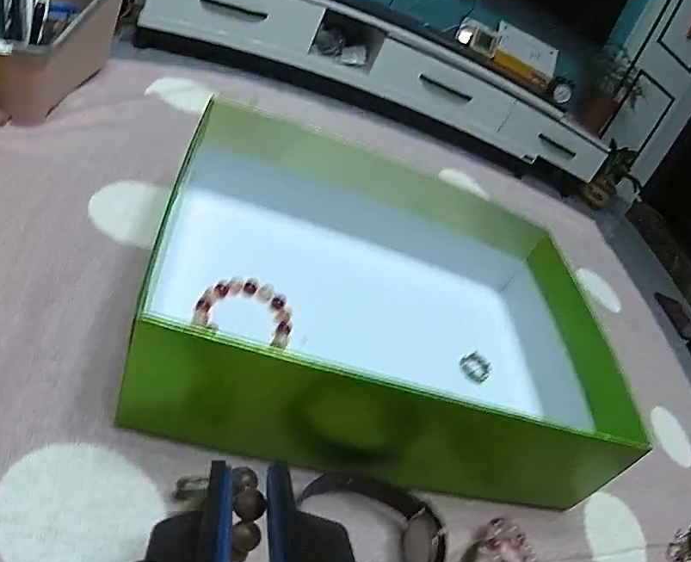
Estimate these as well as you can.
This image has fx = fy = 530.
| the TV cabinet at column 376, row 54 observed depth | 1.81 m |
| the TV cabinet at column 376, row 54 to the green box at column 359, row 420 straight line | 1.83 m |
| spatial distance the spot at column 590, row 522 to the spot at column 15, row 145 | 0.47 m |
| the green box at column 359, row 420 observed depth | 0.21 m |
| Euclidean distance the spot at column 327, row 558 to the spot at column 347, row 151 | 0.30 m |
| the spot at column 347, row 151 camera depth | 0.35 m |
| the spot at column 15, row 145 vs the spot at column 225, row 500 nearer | the spot at column 225, row 500 |
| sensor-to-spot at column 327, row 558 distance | 0.08 m |
